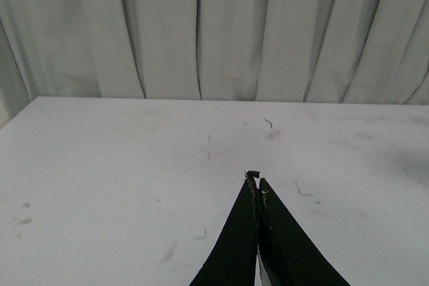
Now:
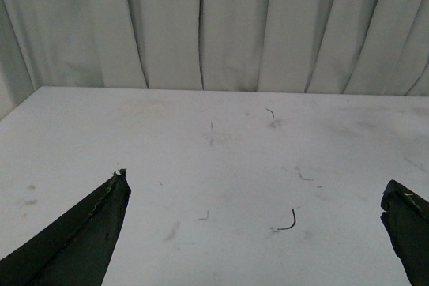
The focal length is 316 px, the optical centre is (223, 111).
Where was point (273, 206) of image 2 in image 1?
hidden
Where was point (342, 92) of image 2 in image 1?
[341, 101]
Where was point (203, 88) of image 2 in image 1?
[201, 97]
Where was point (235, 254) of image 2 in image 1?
hidden
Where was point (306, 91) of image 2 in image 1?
[304, 100]
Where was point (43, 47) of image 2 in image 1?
[38, 57]
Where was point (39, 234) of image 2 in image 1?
on the gripper
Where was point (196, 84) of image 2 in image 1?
[193, 93]
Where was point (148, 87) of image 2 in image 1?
[145, 97]
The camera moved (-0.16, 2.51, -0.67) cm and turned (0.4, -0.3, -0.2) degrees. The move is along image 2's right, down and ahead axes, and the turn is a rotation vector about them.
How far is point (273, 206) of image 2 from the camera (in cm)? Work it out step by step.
Same point in image 1: hidden, so can't triangulate
Depth by eye ≈ 42.7 cm
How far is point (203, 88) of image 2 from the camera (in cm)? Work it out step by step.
Same point in image 1: (201, 97)
Lens distortion: small
Without the rotation = (201, 97) rotated by (-0.4, 0.3, 0.2) degrees = (203, 99)
Disparity in y = 99 - 88 = 11 px
Pixels from centre = 99 - 111 = -12 px
Depth = (focal length · move down - pixels from centre · move ahead) / disparity = (316 · 2.51 - (-12) · (-0.67)) / 11 = (793.16 - 8.04) / 11 = 785.12 / 11 = 71.4 cm
